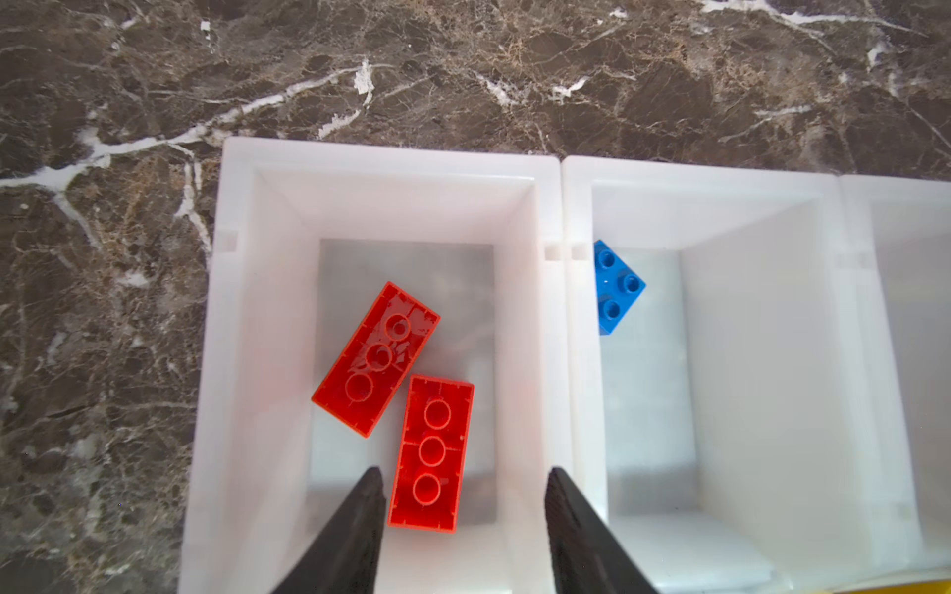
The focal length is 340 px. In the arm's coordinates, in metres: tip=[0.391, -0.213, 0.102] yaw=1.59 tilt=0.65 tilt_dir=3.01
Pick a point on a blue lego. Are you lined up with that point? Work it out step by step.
Blue lego: pixel (614, 287)
Going straight down, the gripper lands at: (443, 434)
Error right in the image ≈ 0.080 m
Error up in the image ≈ 0.064 m
Image right, in the arm's axes = (cos(yaw), sin(yaw)) = (cos(1.59), sin(1.59)) = (-0.019, 1.000)
Image up, in the arm's axes = (-sin(yaw), cos(yaw)) = (-1.000, -0.019)
Move = error right × image right + error up × image up = 0.080 × (-0.019, 1.000) + 0.064 × (-1.000, -0.019) = (-0.066, 0.079) m
Target = tip + move = (0.391, -0.213) + (-0.066, 0.079) = (0.325, -0.134) m
Distance to move = √((-0.066)² + 0.079²) = 0.103 m
Lined up (within 0.02 m)? 0.103 ≥ 0.02, so no
